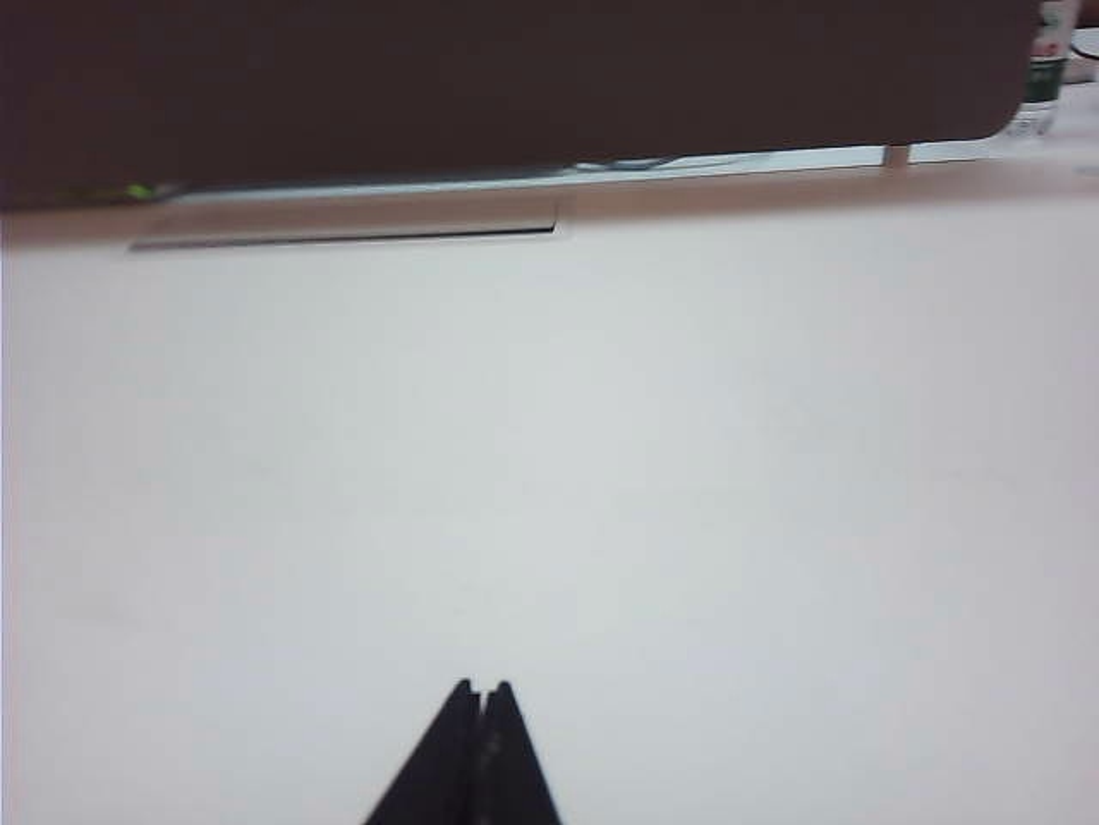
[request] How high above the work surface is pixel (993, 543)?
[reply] 0.0 inches
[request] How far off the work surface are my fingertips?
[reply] 5.4 inches
